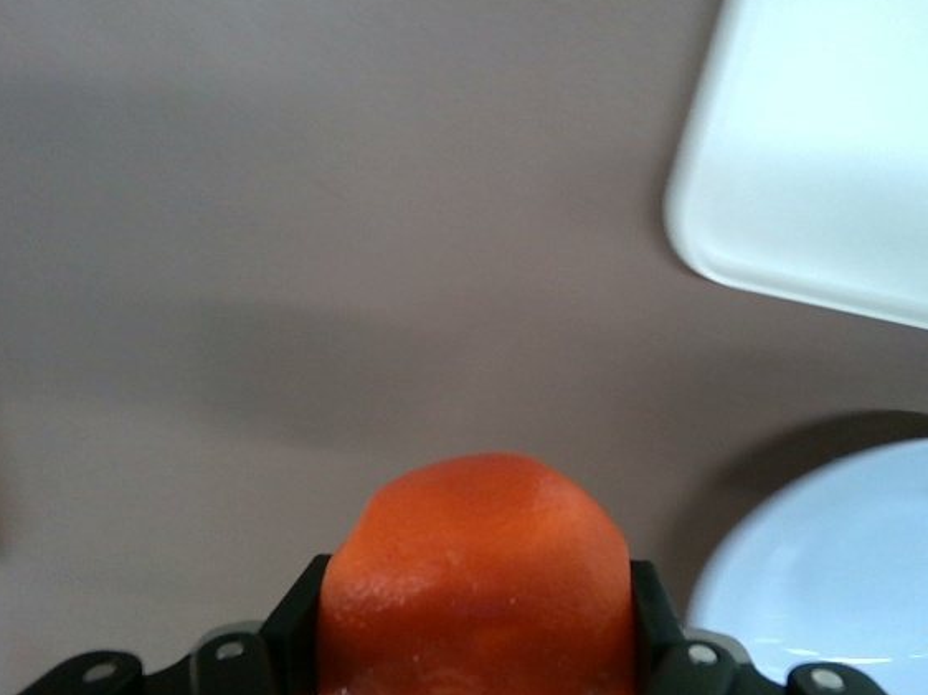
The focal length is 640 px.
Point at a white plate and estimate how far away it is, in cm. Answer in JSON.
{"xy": [894, 565], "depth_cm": 34.5}
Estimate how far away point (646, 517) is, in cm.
34.7
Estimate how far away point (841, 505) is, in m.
0.319
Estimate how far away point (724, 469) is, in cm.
33.3
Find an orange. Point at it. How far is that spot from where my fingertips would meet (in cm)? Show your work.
Where the fingertips would meet: at (483, 607), depth ≈ 16.4 cm
Orange: at (476, 618), depth ≈ 11.6 cm
Forward = object depth − fingertip depth = 11.6 − 16.4 = -4.8 cm
Right of the fingertips ≈ 0.2 cm
Down from the fingertips ≈ -1.6 cm
Total distance = √(forward² + right² + down²) = √((-4.8)² + 0.2² + (-1.6)²) = 5.1 cm
